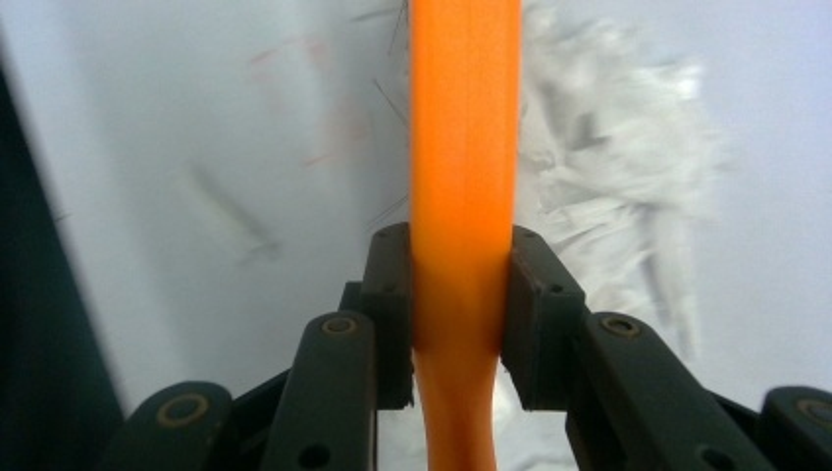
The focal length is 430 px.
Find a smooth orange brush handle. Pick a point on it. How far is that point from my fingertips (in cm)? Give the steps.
Where the fingertips would meet: pixel (449, 260), depth: about 11.2 cm
Smooth orange brush handle: pixel (464, 30), depth: about 8.1 cm
Ahead = object depth - fingertip depth = 8.1 - 11.2 = -3.1 cm
Right of the fingertips: about 0.0 cm
Down from the fingertips: about -4.6 cm
Straight-line distance = sqrt(ahead^2 + right^2 + down^2) = sqrt((-3.1)^2 + 0.0^2 + (-4.6)^2) = 5.5 cm
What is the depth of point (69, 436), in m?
0.160
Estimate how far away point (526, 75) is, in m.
0.158
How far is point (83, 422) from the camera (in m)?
0.159
